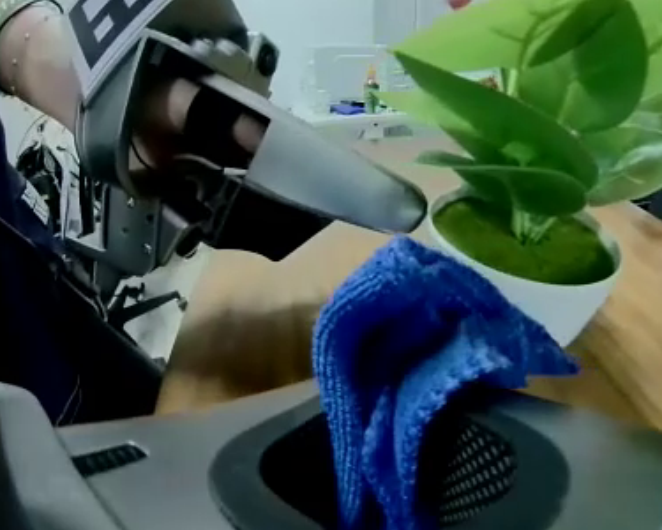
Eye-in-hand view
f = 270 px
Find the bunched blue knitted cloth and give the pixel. x=413, y=325
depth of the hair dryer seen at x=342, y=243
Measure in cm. Not in this picture
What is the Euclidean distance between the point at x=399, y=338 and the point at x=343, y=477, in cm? 5.0 cm
